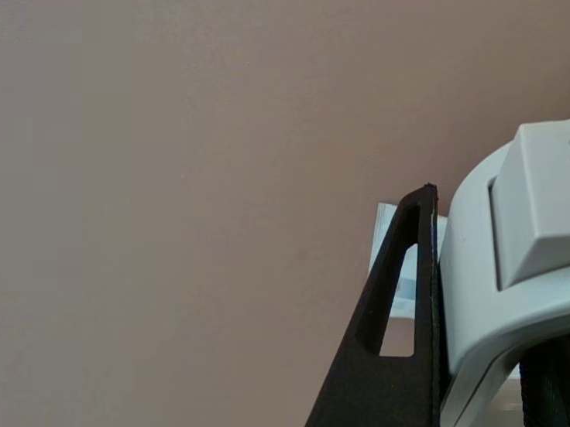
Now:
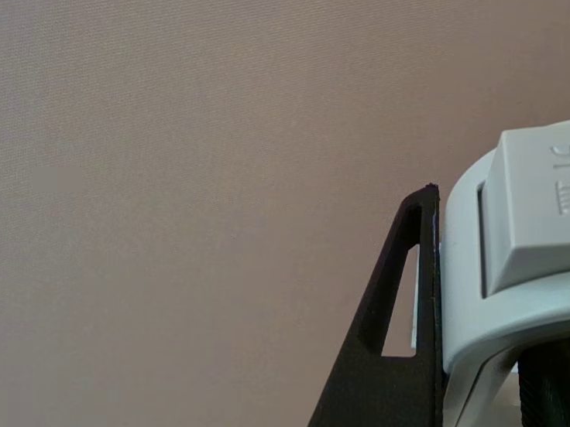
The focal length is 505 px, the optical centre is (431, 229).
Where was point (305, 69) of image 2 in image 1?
[276, 6]
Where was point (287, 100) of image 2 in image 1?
[254, 38]
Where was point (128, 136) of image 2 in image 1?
[73, 56]
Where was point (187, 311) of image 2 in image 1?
[127, 256]
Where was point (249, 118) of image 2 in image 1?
[211, 53]
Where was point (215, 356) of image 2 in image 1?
[155, 307]
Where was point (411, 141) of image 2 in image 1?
[381, 97]
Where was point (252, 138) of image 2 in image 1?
[212, 74]
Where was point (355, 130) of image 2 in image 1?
[324, 79]
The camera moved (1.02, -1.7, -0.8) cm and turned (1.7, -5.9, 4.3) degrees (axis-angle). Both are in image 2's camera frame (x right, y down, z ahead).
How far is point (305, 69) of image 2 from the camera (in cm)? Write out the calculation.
Match in image 1: (276, 6)
Lens distortion: small
With the camera's turn undone = (276, 6) rotated by (-1.7, 5.9, -4.3) degrees = (318, 39)
Shift in y = 39 - 69 = -30 px
Pixels from centre = 39 - 229 = -190 px
Depth = (focal length · move down - pixels from centre · move ahead) / shift = (505 · (-1.7) - (-190) · (-0.8)) / (-30) = (-858.5 - 152) / (-30) = -1010.5 / (-30) = 33.7 cm
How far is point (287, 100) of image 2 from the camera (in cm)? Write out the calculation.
Match in image 1: (254, 38)
Lens distortion: small
With the camera's turn undone = (254, 38) rotated by (-1.7, 5.9, -4.3) degrees = (299, 72)
Shift in y = 72 - 100 = -28 px
Pixels from centre = 72 - 229 = -157 px
Depth = (focal length · move down - pixels from centre · move ahead) / shift = (505 · (-1.7) - (-157) · (-0.8)) / (-28) = (-858.5 - 125.6) / (-28) = -984.1 / (-28) = 35.1 cm
